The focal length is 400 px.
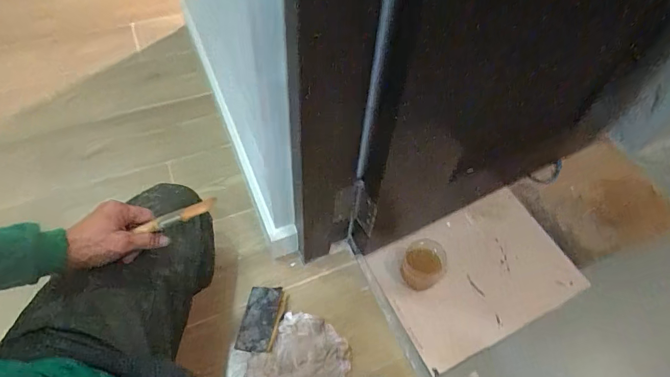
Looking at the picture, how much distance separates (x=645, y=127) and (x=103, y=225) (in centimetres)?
127.6

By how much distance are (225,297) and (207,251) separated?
13.1cm

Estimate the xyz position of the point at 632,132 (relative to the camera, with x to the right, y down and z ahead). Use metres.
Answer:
(0.807, -0.152, 1.093)

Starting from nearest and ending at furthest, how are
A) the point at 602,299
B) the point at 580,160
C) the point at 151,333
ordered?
1. the point at 151,333
2. the point at 602,299
3. the point at 580,160

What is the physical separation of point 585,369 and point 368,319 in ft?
1.331

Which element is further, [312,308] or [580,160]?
[580,160]

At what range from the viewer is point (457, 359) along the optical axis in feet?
2.408

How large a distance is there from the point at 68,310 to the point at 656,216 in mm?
1200

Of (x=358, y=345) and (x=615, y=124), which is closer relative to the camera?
(x=358, y=345)

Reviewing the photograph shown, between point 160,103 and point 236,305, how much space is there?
618 mm

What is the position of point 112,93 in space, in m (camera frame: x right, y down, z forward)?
(-0.639, -0.273, 1.155)

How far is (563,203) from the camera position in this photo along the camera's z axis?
0.954 m

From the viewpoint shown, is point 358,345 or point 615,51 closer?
point 358,345

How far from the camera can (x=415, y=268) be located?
29.96 inches

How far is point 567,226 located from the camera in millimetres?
926

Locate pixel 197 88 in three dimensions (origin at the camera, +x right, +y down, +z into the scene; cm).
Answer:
(-35.7, -26.1, 104.9)

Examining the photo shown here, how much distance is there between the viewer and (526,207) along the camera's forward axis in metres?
0.932

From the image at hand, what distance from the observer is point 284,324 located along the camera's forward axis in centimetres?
73.1

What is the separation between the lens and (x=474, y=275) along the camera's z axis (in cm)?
82.4

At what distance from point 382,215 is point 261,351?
17.08 inches

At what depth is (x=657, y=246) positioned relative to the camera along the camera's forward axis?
922mm

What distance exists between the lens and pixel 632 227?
945mm

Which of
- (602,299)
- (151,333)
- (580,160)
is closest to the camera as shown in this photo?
(151,333)
